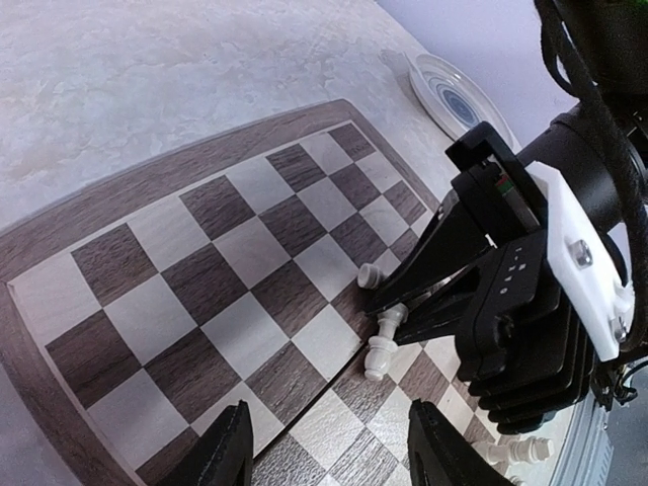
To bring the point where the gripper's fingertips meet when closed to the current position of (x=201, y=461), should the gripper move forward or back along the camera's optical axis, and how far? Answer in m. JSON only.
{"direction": "back", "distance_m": 0.030}

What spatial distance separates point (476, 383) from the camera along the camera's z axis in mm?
71

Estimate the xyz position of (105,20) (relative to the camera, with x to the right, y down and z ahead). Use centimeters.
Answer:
(-19.0, -19.3, 22.7)

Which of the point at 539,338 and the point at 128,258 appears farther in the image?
the point at 128,258

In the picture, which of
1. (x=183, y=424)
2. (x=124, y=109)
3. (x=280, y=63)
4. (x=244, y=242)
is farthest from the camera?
(x=280, y=63)

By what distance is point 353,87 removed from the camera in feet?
1.139

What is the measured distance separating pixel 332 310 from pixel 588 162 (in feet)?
0.458

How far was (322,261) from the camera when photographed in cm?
19.3

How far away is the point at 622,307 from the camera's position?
0.070m

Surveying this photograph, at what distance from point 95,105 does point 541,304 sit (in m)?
0.257

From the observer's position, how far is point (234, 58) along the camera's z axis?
27.8cm

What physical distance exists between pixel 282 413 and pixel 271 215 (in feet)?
0.334

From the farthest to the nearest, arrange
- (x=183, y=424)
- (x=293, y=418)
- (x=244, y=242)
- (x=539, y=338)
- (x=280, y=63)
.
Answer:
(x=280, y=63), (x=244, y=242), (x=293, y=418), (x=183, y=424), (x=539, y=338)

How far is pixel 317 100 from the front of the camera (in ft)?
0.996

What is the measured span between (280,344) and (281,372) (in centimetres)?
1.3

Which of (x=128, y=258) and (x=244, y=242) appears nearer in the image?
(x=128, y=258)

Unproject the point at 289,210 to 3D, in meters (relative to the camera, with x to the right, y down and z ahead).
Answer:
(-0.020, -0.019, 0.199)

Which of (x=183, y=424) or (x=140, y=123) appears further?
(x=140, y=123)

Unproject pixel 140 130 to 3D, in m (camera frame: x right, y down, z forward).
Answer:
(-0.119, -0.073, 0.202)

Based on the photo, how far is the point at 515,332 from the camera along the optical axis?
69 mm

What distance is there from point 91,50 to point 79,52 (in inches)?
0.40

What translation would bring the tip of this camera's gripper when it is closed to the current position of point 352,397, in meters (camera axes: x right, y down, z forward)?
(0.012, 0.024, 0.070)

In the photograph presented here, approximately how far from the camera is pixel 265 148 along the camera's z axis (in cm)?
21.2

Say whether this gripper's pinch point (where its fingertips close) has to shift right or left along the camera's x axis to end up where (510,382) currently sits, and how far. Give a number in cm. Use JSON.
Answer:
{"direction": "right", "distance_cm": 3.7}

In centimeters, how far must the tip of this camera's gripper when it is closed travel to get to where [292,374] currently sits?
6.4

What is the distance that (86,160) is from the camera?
17.4 cm

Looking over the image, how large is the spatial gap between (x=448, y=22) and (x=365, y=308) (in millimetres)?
615
